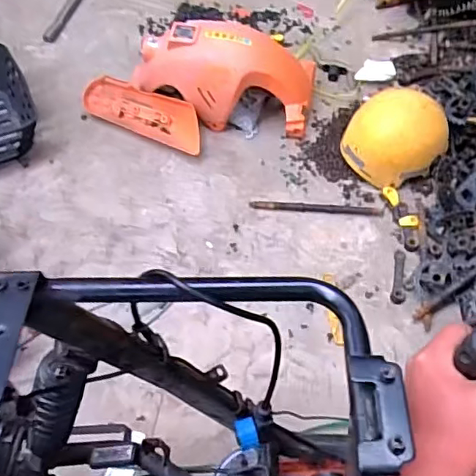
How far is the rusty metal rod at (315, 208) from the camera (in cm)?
121.6
